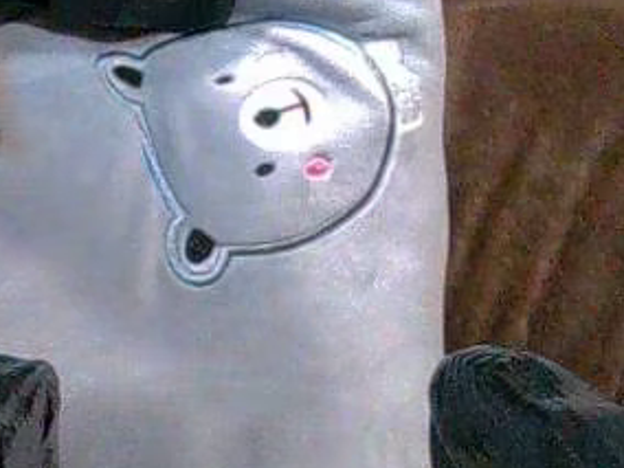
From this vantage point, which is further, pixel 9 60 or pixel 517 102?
pixel 517 102

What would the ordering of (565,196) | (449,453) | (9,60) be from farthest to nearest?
(565,196) → (9,60) → (449,453)

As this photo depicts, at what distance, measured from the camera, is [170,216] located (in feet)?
0.893

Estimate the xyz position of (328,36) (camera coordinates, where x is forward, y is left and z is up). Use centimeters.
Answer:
(29.4, -0.4, 6.3)

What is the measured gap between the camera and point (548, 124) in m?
0.627

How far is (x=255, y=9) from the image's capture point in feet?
0.955

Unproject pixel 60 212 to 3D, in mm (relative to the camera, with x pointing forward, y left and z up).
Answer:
(256, 75, 6)

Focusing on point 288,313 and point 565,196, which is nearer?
point 288,313

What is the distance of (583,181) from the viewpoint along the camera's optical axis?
2.002 feet

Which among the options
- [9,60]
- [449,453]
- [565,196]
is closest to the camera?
[449,453]

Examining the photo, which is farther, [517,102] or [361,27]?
[517,102]

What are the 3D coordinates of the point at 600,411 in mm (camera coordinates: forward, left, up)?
(83, -25, -16)

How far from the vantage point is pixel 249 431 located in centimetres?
28.4

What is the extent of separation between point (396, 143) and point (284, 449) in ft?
0.348

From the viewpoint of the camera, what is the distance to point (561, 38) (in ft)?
2.108

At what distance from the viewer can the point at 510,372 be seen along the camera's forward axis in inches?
3.64

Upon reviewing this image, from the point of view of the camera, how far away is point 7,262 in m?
0.250

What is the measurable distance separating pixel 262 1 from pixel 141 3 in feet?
0.137

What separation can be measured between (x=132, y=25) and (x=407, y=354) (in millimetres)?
141

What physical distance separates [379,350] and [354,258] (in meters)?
0.033

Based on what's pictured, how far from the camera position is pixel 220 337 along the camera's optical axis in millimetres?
279

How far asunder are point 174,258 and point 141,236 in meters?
0.013

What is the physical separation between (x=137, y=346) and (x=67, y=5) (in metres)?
0.104
